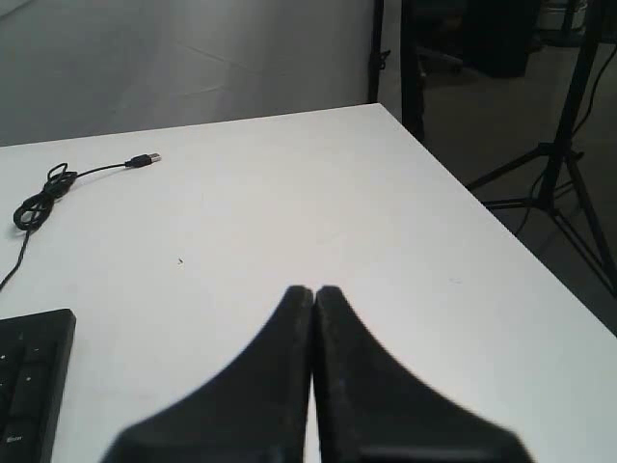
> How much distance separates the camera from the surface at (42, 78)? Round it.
Roughly 36 in.
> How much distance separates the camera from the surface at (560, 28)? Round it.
Roughly 129 in.
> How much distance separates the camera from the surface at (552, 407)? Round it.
Roughly 11 in.
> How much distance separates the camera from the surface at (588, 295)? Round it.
Roughly 49 in.
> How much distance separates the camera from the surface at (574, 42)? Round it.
Roughly 124 in.
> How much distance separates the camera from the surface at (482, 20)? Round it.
Roughly 106 in.
